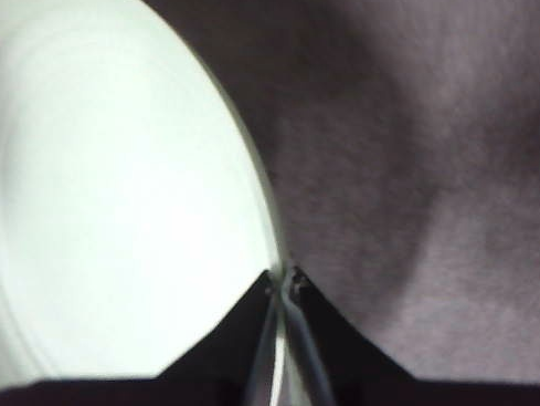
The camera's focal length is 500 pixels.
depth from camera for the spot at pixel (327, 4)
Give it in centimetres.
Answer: 18.0 cm
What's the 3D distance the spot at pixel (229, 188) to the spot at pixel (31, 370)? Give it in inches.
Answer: 5.5 in
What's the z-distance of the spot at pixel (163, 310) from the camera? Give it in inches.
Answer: 7.7 in
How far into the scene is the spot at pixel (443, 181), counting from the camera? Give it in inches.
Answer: 6.9 in
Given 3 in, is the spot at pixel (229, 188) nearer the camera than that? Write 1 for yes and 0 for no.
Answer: 0
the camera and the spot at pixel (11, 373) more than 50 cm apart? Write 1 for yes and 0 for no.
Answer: 0
